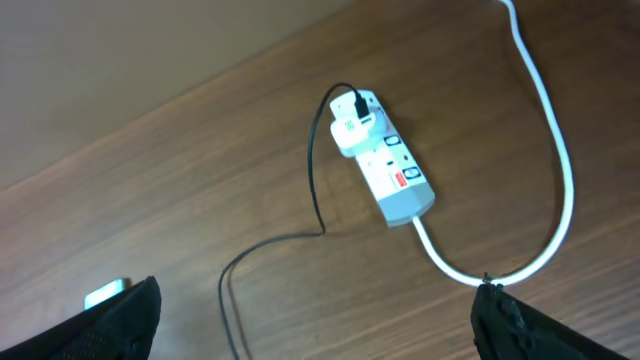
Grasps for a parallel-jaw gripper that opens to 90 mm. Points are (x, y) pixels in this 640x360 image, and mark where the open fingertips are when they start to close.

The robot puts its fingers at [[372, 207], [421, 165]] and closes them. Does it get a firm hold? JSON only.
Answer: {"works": true}

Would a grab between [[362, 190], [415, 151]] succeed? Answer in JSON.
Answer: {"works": true}

